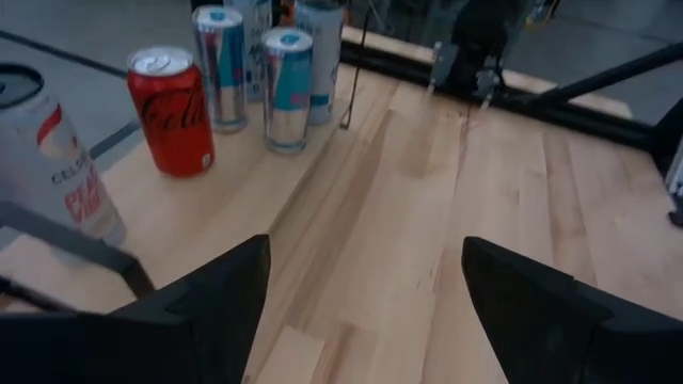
> The red can at (164, 75) is how far from the camera?
Roughly 29.9 centimeters
> Looking at the red can at (164, 75), how wide is it?
Roughly 6.1 centimeters
> How long is the red can at (164, 75) in reality?
Roughly 13.0 centimeters
